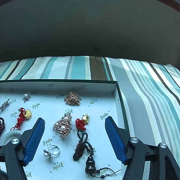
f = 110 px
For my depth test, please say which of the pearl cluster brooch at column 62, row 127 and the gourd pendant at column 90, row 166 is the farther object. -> pearl cluster brooch
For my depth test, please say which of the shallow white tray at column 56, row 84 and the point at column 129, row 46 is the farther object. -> point at column 129, row 46
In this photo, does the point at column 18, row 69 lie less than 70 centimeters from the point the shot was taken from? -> Yes
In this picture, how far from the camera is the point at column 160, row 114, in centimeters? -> 22.0
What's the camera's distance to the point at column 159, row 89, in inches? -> 11.9
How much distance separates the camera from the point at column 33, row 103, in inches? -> 8.9
